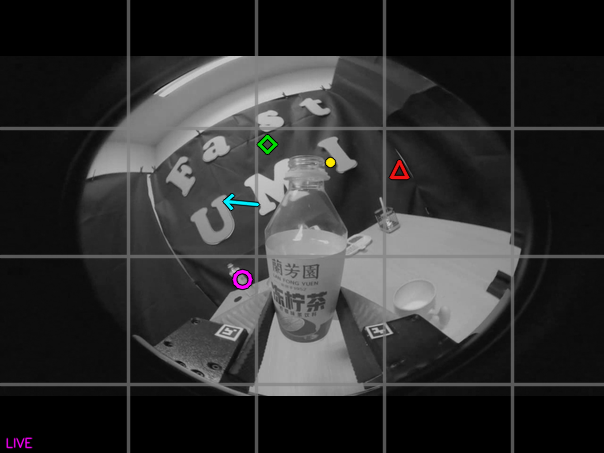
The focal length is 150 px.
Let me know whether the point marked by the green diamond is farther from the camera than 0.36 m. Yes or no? yes
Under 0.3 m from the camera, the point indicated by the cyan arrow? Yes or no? no
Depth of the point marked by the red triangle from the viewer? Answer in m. The point marked by the red triangle is at a depth of 0.809 m.
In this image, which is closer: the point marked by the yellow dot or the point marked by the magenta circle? Measured from the camera, the closer of the point marked by the yellow dot and the point marked by the magenta circle is the point marked by the magenta circle.
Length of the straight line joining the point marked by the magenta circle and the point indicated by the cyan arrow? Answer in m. The point marked by the magenta circle and the point indicated by the cyan arrow are 0.533 m apart.
